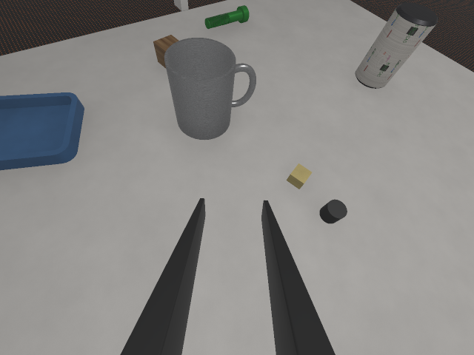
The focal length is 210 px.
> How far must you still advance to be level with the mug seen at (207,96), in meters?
0.167 m
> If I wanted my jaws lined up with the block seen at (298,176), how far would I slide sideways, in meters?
0.086 m to the right
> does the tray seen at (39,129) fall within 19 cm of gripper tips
no
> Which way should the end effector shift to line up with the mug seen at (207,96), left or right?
left
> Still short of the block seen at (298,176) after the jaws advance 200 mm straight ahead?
no
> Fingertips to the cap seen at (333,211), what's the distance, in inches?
7.2 in
